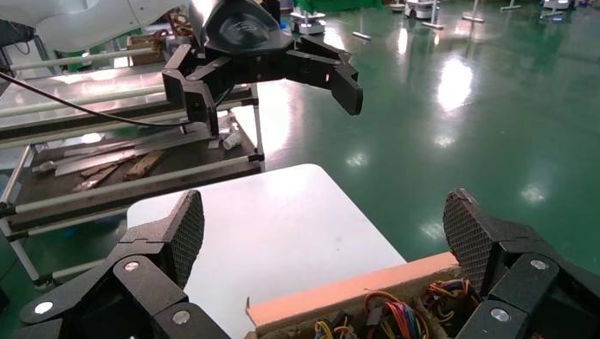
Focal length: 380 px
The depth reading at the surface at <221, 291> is 799 mm.
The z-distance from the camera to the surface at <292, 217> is 1000 mm.
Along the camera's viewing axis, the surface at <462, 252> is 133 mm out.
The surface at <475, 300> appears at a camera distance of 416 mm.
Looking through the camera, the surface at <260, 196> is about 1080 mm away.
